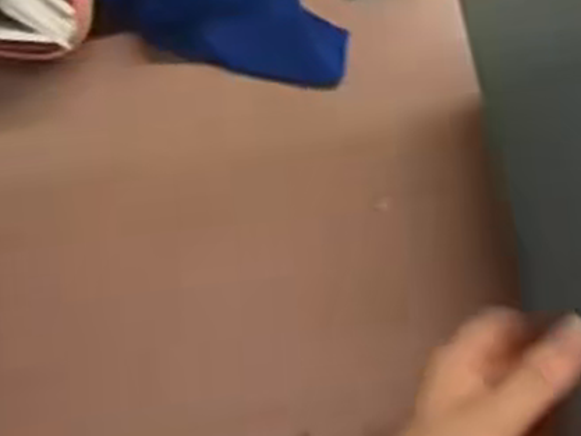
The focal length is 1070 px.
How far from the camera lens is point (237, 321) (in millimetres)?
662

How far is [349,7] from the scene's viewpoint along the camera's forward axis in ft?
2.076

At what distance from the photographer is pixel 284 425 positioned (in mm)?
650

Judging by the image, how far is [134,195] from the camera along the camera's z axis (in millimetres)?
668

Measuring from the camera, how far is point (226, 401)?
66.2 centimetres

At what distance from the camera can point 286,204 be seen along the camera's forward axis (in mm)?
652

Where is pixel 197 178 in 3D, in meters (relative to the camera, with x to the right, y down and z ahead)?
(-0.056, -0.024, 0.662)

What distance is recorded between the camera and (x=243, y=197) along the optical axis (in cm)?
65.6

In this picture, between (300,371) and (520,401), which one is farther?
(300,371)

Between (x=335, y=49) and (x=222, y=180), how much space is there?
10.5 cm

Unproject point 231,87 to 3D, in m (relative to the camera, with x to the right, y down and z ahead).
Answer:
(-0.035, -0.079, 0.651)

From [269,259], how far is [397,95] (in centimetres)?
12.7

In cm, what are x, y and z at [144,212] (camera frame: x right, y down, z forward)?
(-8.9, -0.4, 67.0)

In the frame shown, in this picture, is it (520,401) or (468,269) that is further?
(468,269)

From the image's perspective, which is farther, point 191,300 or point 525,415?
point 191,300

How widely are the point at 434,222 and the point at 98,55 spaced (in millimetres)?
227

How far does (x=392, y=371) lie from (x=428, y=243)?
8.0 centimetres

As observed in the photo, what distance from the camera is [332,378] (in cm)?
64.5

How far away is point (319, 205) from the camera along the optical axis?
25.51 inches

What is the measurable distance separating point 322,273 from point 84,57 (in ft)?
0.638

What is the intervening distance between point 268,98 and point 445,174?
116 millimetres
